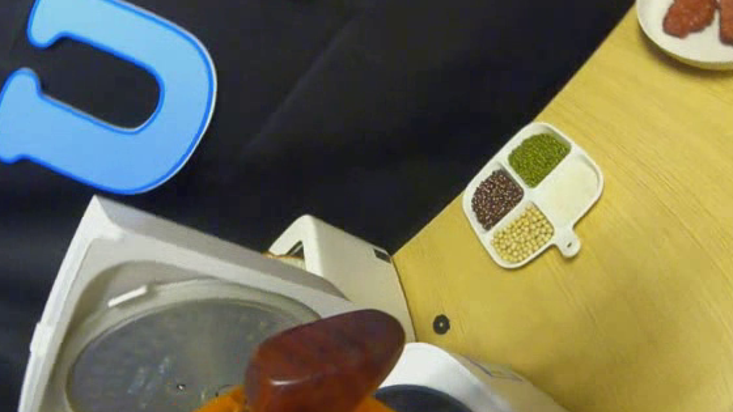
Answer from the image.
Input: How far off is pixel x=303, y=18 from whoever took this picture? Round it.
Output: 0.46 meters, roughly.
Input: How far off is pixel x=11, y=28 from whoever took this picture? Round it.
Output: 0.34 meters, roughly.
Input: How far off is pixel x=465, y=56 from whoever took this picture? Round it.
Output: 0.54 meters, roughly.
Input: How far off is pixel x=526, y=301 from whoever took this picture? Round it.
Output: 0.42 meters, roughly.
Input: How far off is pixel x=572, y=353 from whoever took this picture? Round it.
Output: 0.34 meters, roughly.
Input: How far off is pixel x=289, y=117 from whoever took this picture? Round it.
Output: 0.53 meters, roughly.
